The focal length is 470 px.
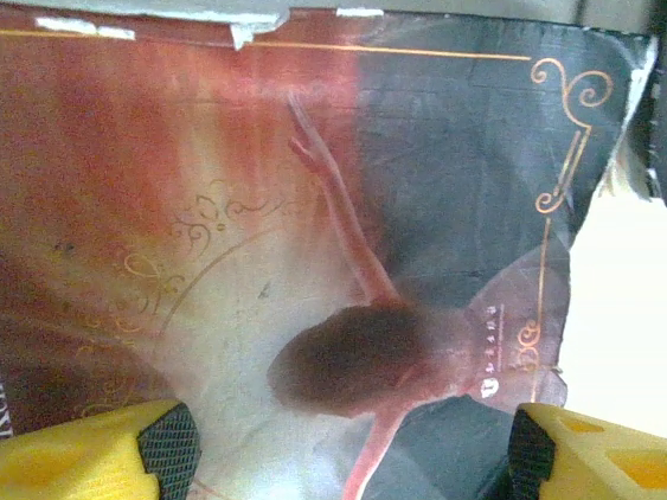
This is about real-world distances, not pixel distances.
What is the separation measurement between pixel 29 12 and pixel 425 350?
0.320 ft

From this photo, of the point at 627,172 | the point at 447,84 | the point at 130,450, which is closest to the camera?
the point at 130,450

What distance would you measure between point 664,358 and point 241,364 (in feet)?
0.433

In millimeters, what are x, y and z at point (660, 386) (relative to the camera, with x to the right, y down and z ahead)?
(104, 44, 144)

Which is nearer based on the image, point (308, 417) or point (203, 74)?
point (203, 74)

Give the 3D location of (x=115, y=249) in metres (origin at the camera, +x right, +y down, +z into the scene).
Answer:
(-0.038, 0.000, 0.083)

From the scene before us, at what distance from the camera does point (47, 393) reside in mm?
84

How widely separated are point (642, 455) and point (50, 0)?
11.6 centimetres

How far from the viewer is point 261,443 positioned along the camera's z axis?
10.0cm

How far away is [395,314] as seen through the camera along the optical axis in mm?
103

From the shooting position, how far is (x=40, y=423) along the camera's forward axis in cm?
8.5

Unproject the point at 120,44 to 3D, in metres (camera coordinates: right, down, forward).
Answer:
(-0.035, -0.033, 0.076)

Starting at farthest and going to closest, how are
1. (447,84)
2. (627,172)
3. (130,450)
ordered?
(627,172) → (447,84) → (130,450)

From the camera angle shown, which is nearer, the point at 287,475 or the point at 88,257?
the point at 88,257

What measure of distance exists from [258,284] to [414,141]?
43 millimetres

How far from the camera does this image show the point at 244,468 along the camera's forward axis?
0.100 meters

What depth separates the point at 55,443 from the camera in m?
0.072

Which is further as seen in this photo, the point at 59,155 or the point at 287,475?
the point at 287,475

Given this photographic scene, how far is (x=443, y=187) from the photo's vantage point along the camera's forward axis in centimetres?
10.0

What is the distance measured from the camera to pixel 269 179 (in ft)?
0.289

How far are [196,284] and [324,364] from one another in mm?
32

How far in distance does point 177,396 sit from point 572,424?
0.073 metres

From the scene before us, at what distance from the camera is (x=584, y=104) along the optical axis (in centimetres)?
10.4
